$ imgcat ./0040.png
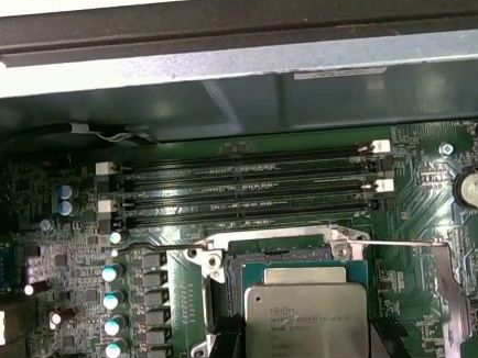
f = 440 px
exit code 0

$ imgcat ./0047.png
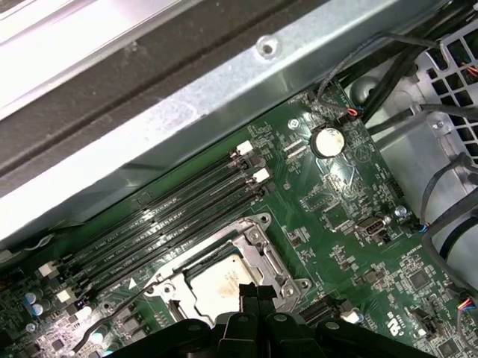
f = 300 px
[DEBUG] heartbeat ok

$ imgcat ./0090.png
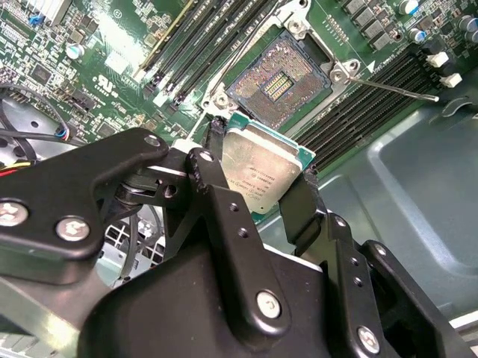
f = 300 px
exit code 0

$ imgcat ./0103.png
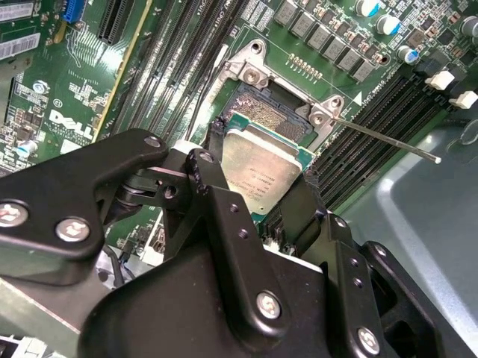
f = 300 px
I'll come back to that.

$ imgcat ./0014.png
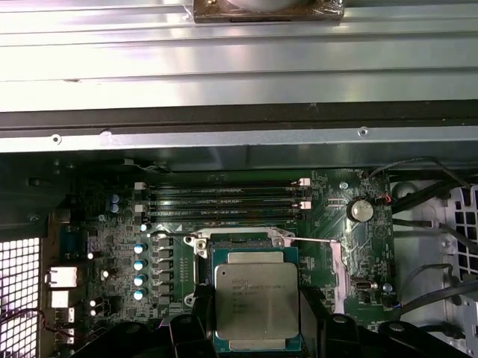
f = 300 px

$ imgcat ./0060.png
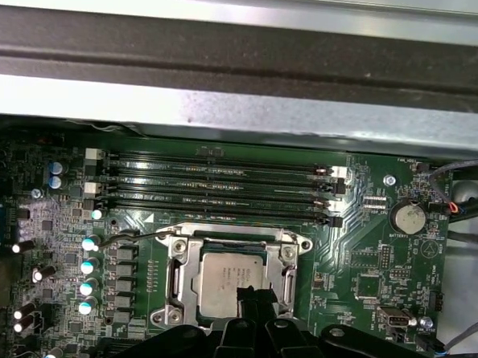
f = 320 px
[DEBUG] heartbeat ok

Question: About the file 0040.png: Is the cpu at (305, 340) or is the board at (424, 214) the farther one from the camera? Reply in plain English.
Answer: The farther one is the board.

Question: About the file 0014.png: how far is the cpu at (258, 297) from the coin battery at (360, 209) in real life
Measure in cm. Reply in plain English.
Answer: About 16.0 cm, straight-line.

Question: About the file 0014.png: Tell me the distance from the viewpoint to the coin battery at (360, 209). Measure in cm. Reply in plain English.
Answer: 26.9 cm or so.

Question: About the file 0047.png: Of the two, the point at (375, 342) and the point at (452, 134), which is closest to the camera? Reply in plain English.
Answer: The closer one is the point at (375, 342).

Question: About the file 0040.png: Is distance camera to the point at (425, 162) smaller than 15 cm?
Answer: no

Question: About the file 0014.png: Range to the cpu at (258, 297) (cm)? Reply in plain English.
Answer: 15.0 cm, roughly.

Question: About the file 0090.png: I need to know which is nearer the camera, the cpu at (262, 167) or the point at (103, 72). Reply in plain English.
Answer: The cpu at (262, 167) is closer.

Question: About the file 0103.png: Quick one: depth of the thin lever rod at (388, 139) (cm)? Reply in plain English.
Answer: Roughly 13.0 cm.

